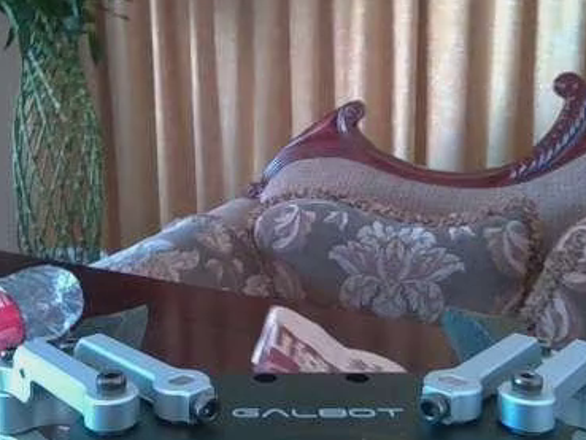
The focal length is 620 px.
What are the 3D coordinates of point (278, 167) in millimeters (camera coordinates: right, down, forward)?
(-44, -160, 1873)

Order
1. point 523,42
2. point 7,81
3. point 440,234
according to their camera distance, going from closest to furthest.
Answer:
point 440,234, point 523,42, point 7,81

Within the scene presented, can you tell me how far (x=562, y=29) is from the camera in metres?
1.940

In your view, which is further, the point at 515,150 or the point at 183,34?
the point at 183,34

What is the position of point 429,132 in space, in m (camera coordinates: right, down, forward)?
(0.486, -0.315, 2.227)

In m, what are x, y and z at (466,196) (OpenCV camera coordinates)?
(0.448, -0.064, 1.635)

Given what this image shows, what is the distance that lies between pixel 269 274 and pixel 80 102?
3.061 feet

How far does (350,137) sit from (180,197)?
3.706ft

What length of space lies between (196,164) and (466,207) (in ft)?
4.392

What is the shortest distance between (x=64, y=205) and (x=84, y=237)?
13.3 centimetres

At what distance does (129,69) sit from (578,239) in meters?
1.978

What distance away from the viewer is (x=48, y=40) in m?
1.944

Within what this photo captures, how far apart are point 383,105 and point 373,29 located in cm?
27.6

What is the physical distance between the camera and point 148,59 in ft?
8.569

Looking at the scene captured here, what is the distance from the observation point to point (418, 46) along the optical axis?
2156 mm

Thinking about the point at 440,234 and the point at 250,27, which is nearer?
the point at 440,234

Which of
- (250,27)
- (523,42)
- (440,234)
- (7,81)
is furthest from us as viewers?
(7,81)

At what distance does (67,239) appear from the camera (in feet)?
7.076

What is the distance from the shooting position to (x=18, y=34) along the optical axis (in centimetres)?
191.9

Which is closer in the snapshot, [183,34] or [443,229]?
[443,229]

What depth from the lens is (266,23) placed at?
237.2 centimetres

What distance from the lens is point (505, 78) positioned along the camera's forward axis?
81.39 inches

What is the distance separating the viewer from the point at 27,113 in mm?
2002
